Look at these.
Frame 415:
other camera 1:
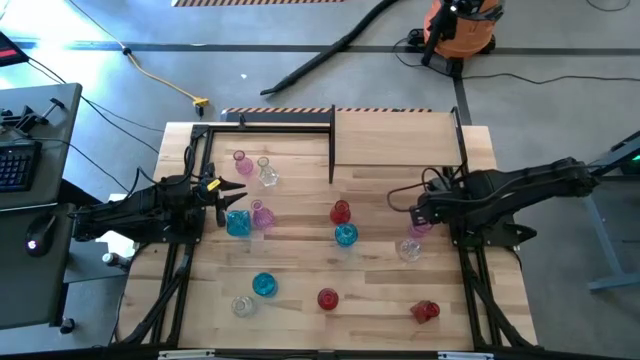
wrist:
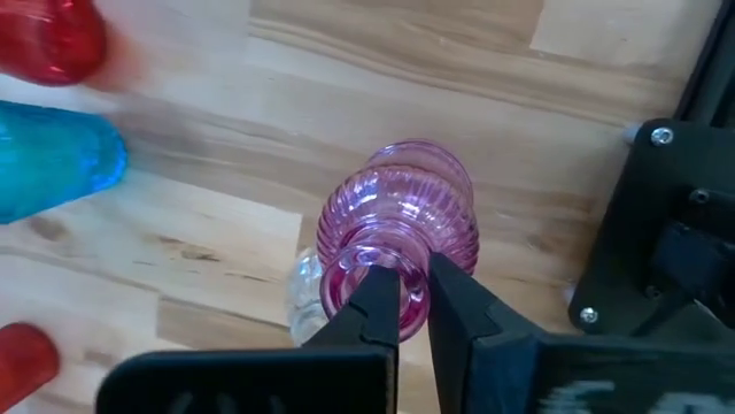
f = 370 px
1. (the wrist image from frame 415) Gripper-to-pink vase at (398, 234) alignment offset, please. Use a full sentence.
Centering the claw on the pink vase at (398, 234) means moving it 0.4 cm to the left and 1.0 cm up.
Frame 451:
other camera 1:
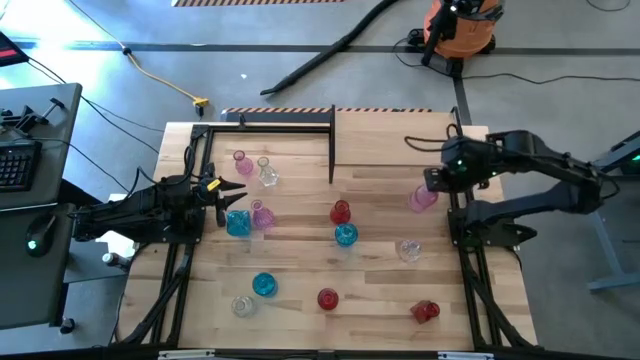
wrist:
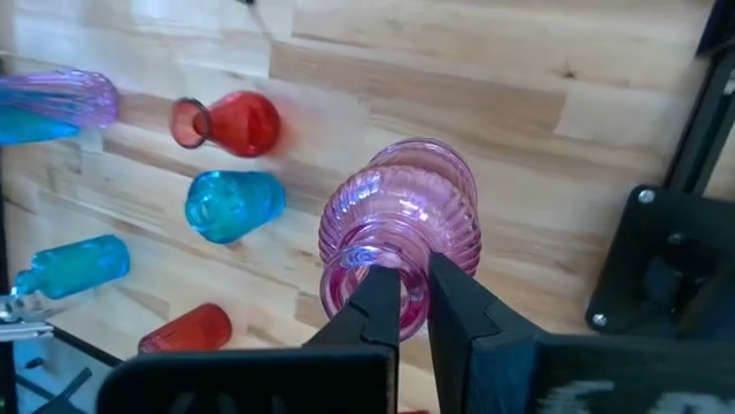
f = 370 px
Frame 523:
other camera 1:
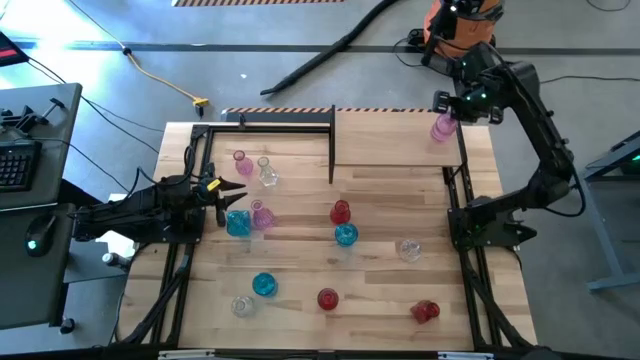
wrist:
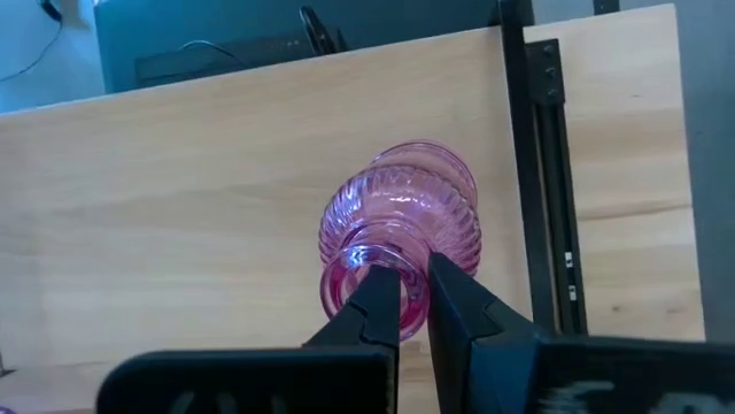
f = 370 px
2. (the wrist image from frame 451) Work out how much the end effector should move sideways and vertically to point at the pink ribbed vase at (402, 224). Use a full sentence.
In its own frame, the gripper should go toward the pink ribbed vase at (402, 224) by 0.3 cm to the left and 1.1 cm up.
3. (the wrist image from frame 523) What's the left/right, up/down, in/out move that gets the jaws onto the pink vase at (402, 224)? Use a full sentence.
In gripper coordinates, the offset from the fingertips to the pink vase at (402, 224) is 0.3 cm to the left, 1.1 cm up and 1.0 cm forward.
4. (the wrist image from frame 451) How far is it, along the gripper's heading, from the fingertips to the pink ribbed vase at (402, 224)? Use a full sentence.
The axial distance from the jaws to the pink ribbed vase at (402, 224) is 0.9 cm.
